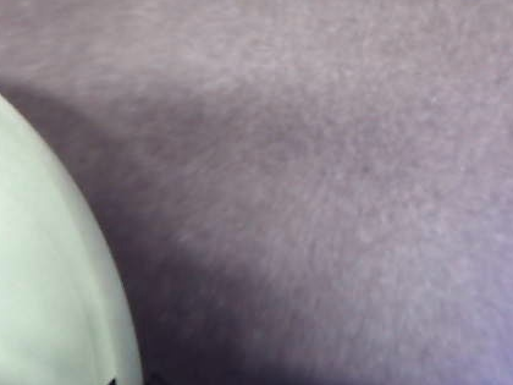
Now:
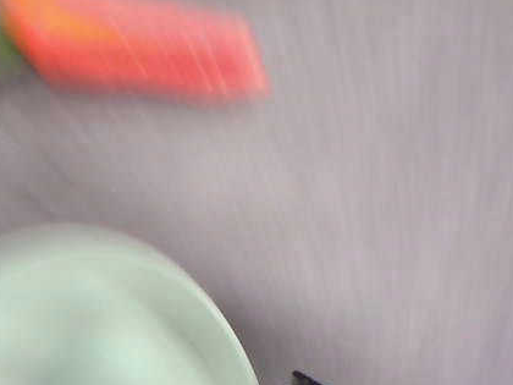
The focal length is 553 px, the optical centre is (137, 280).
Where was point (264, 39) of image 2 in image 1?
out of view
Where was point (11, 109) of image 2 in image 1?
out of view
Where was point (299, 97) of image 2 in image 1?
out of view
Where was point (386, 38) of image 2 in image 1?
out of view
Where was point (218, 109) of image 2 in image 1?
out of view
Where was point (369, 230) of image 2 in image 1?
out of view
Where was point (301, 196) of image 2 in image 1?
out of view
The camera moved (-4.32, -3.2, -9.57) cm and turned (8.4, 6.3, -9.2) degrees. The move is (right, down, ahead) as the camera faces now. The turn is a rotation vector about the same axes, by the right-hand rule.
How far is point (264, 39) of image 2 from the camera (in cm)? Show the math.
Match in image 1: out of view, so can't triangulate
Depth ≈ 29.8 cm
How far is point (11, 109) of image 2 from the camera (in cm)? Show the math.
Match in image 1: out of view, so can't triangulate
Depth ≈ 35.1 cm
